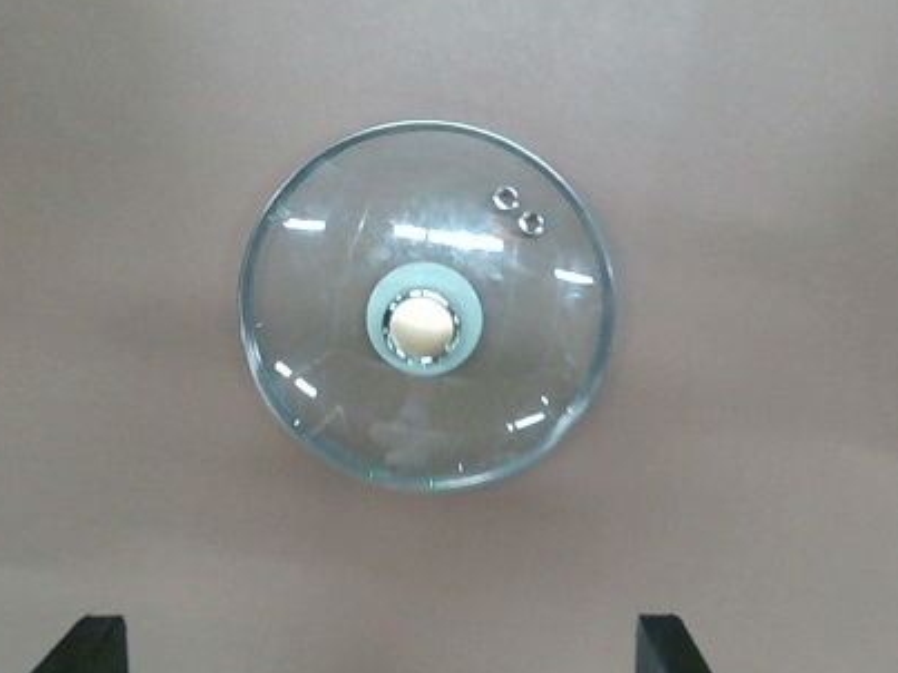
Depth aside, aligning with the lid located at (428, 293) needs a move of 0.4 cm right and 4.1 cm up.
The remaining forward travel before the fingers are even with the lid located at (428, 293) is 34.9 cm.
